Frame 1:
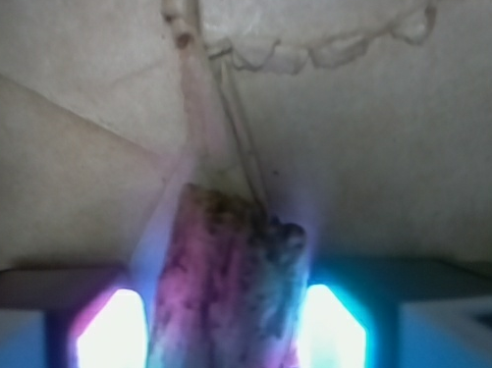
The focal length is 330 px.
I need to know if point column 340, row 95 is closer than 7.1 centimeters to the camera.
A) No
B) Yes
B) Yes
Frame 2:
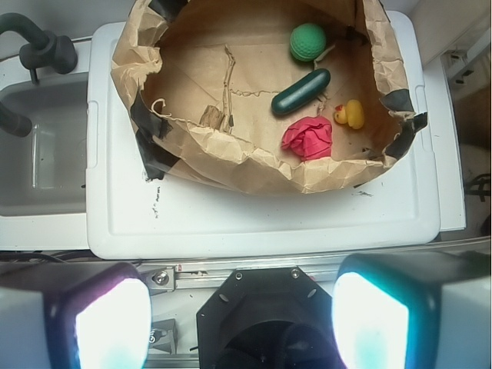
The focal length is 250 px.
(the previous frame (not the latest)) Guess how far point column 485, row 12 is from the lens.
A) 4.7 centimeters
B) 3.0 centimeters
A) 4.7 centimeters
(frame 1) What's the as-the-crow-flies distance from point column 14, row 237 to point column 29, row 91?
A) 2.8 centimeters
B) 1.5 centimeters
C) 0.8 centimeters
A) 2.8 centimeters
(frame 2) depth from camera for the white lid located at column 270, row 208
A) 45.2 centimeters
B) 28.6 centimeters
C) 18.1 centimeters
B) 28.6 centimeters
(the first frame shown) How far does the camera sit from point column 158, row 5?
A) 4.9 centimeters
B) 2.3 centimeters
A) 4.9 centimeters
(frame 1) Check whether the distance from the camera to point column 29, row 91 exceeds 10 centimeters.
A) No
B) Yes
A) No
